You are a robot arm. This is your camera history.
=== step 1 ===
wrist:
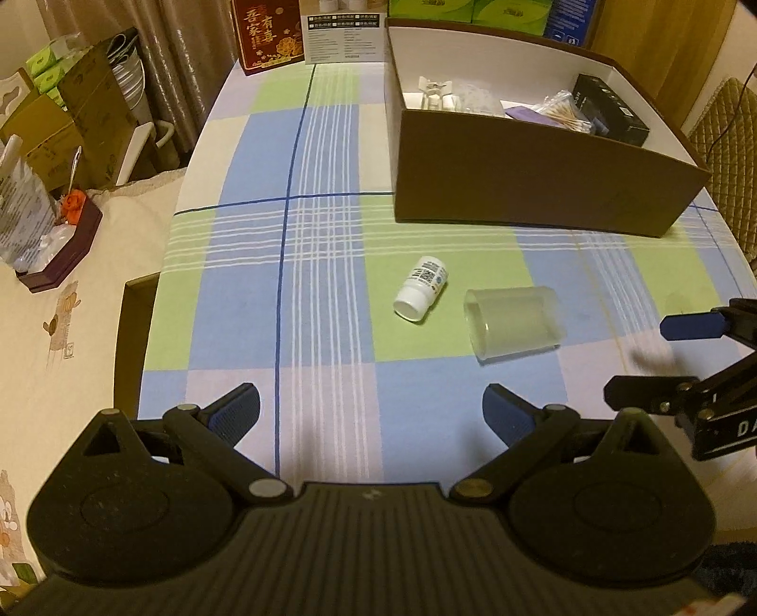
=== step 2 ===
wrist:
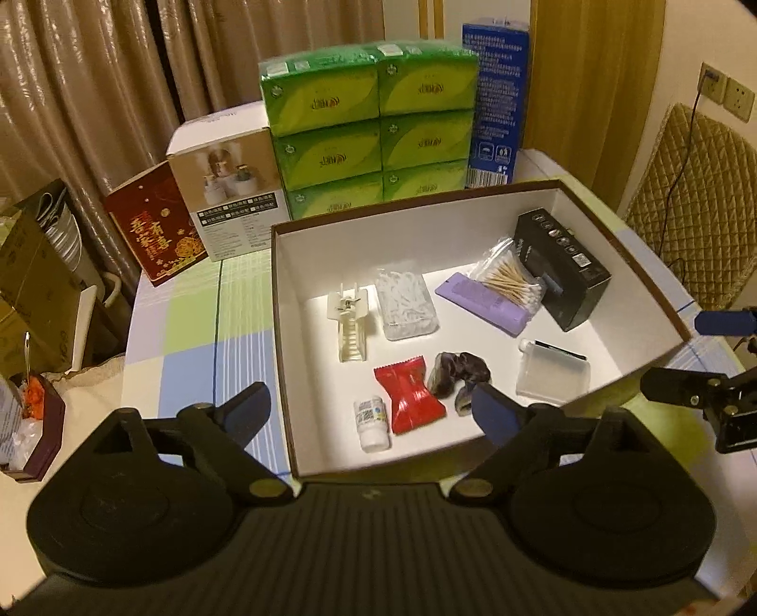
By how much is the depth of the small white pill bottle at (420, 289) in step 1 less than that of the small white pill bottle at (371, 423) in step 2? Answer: 4.0cm
